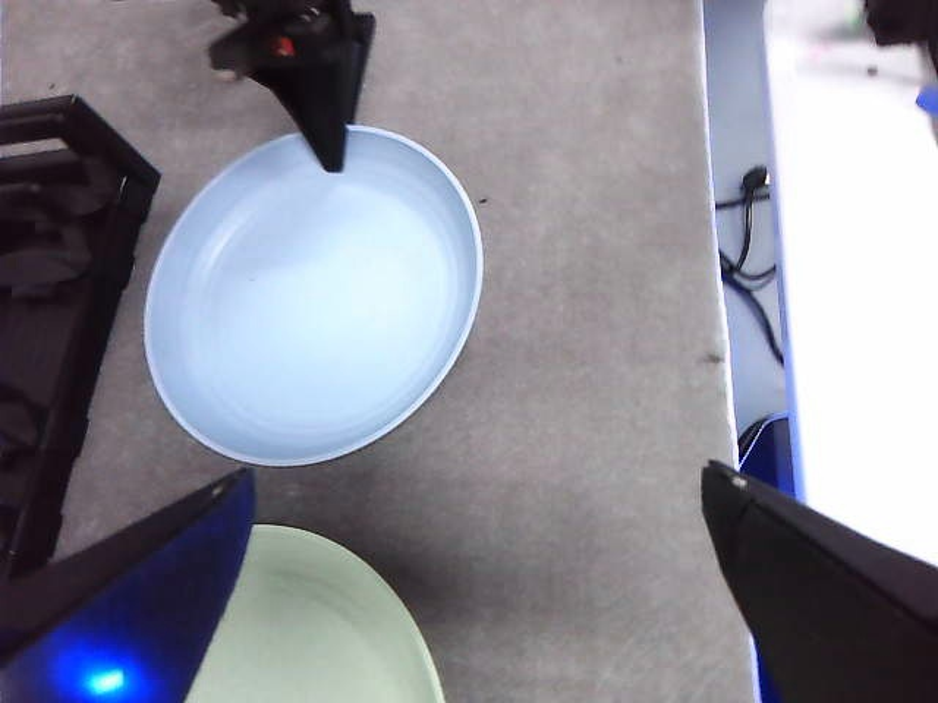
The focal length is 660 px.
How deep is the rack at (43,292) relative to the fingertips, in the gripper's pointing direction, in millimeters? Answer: 302 millimeters along the approach axis.
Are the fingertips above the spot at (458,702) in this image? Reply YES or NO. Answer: YES.
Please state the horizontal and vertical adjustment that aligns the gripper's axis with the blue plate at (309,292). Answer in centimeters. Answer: To center the blue plate at (309,292) on the tool axis, the gripper moves 10.1 centimeters left and 3.3 centimeters down.
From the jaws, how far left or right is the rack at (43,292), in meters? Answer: Should be 0.282 meters left.
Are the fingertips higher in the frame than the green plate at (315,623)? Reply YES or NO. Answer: YES.
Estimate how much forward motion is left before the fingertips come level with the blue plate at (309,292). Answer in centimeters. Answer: Approx. 26.7 centimeters.
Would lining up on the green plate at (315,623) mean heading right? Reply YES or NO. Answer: NO
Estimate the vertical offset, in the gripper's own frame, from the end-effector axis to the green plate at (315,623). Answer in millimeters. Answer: In gripper coordinates, the vertical correction needed to align with the green plate at (315,623) is 161 millimeters down.
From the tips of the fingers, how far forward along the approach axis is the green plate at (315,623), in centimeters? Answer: 13.9 centimeters or so.
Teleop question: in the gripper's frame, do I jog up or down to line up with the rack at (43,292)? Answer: To aim directly at the rack at (43,292), the end effector must shift, in its own frame, down.
